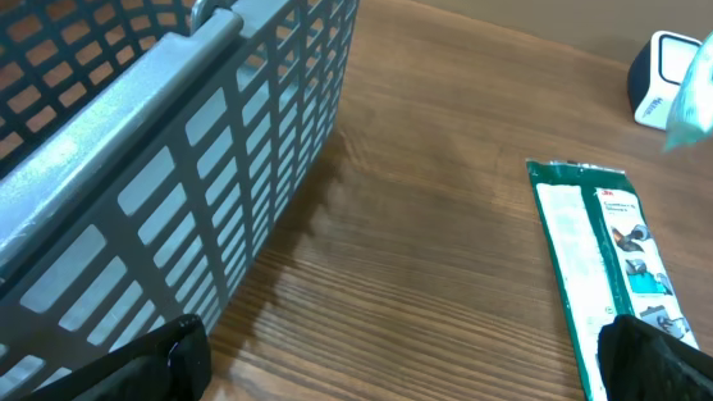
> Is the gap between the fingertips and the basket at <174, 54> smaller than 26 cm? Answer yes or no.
Yes.
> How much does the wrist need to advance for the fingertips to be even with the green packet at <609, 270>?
280 mm.
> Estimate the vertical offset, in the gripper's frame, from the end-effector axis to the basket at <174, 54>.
52 mm up.
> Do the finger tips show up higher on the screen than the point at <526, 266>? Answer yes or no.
No.
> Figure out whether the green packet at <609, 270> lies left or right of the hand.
Right.
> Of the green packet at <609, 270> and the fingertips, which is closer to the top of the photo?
The green packet at <609, 270>.
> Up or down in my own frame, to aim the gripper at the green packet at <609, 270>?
Down.
